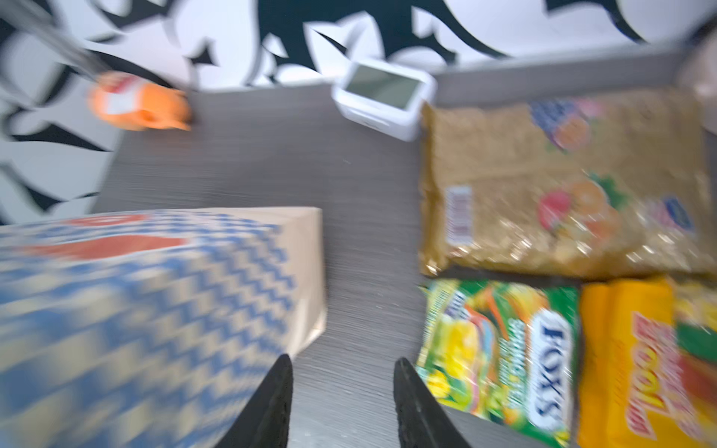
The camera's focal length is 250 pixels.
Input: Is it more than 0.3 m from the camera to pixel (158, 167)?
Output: yes
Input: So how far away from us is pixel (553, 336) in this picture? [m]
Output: About 0.223 m from the camera.
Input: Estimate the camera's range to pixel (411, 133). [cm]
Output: It's roughly 35.1 cm from the lens.
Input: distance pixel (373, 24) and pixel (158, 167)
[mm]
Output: Estimated: 485 mm.
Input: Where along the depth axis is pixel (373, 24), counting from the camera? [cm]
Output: That's 38.3 cm.
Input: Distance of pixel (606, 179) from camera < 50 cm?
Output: yes
